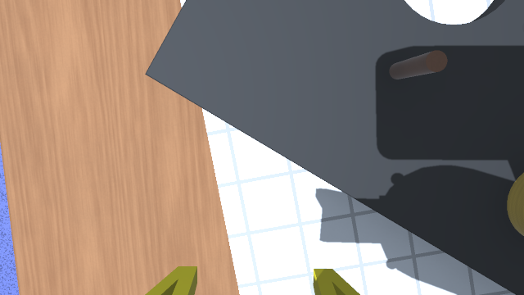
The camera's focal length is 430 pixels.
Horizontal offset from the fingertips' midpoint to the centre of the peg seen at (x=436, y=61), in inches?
about 3 in
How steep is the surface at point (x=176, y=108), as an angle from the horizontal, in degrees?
about 0 deg
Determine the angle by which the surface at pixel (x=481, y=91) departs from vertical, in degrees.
about 90 deg
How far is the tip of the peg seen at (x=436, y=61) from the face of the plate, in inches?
about 2 in
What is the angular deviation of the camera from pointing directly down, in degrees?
about 6 deg
